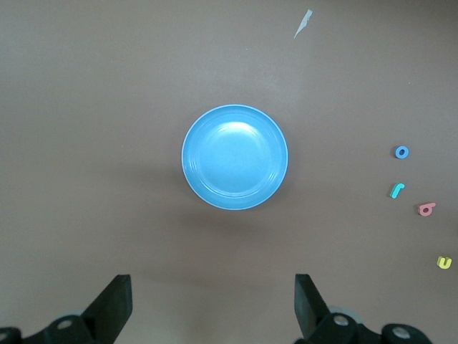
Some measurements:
shift to point the jaws at the blue plate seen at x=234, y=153 (m; use signs: + is left and up)	(-0.016, 0.071)
the blue plate along-axis offset from the fingertips (m)	0.374
